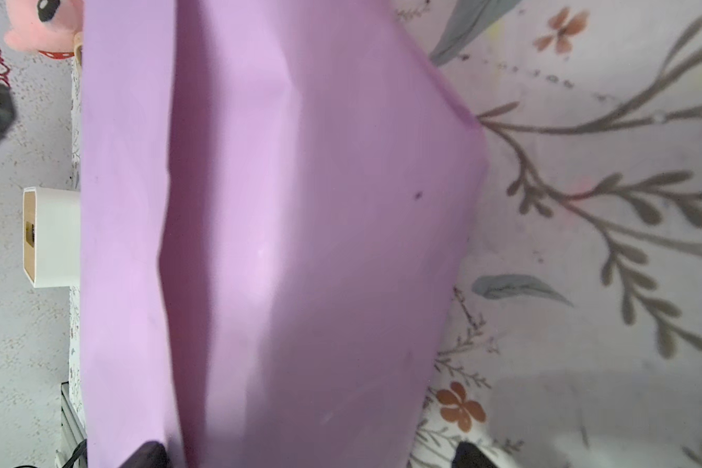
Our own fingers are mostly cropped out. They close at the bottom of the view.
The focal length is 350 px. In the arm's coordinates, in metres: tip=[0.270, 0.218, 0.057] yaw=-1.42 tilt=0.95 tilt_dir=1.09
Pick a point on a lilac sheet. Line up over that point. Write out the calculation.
Lilac sheet: at (291, 58)
Spot straight below the gripper: (308, 462)
Error right in the image ≈ 0.032 m, after correcting for the viewing angle (in raw pixels, the point is left of the landing spot)
Error up in the image ≈ 0.077 m
Image right, in the arm's axes = (cos(yaw), sin(yaw)) = (cos(-1.42), sin(-1.42)) = (0.150, -0.989)
Image up, in the arm's axes = (-sin(yaw), cos(yaw)) = (0.989, 0.150)
Move = error right × image right + error up × image up = 0.032 × (0.150, -0.989) + 0.077 × (0.989, 0.150) = (0.081, -0.020) m
Target = tip + move = (0.270, 0.218) + (0.081, -0.020) = (0.351, 0.198) m
Length of the move = √(0.081² + (-0.020)²) = 0.083 m
Lined up already (within 0.02 m)? 0.083 ≥ 0.02, so no
